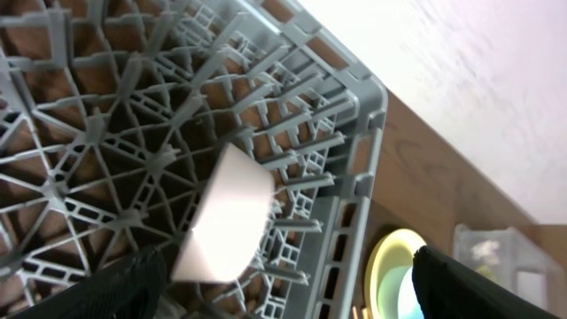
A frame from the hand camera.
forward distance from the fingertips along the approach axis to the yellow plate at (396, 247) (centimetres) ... 30
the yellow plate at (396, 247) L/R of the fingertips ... right
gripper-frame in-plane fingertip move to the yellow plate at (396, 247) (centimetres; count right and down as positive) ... (19, 28)
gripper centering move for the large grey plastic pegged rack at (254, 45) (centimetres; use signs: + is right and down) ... (-4, -4)
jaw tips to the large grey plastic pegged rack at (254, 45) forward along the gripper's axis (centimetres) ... 33
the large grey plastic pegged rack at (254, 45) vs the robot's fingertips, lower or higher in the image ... higher
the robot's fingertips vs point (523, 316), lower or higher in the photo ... higher
